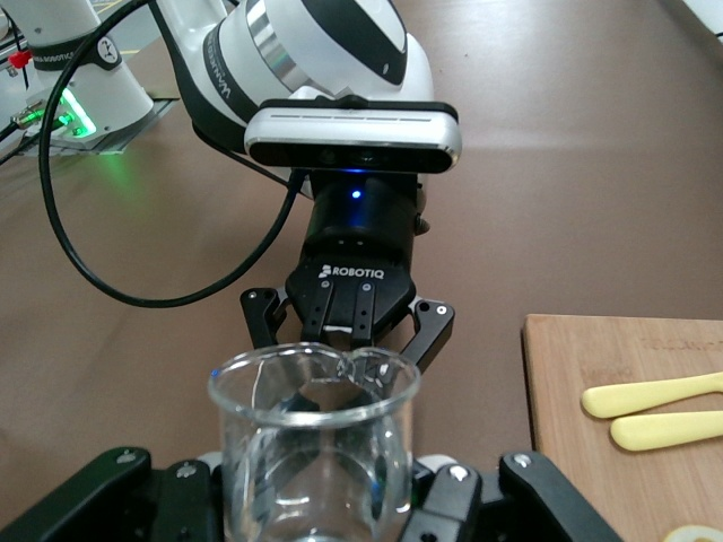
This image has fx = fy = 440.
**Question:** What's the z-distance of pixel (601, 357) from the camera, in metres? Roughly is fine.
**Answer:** 0.33 m.

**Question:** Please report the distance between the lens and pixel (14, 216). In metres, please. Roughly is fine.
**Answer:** 0.61 m.

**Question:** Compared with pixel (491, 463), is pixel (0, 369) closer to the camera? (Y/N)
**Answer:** N.

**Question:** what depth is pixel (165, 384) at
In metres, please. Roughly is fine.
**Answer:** 0.39 m.

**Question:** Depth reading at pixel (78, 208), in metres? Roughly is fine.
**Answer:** 0.61 m.

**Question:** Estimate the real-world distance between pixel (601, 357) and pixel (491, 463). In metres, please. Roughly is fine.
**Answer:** 0.12 m.

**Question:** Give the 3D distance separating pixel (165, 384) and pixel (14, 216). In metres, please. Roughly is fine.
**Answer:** 0.43 m.

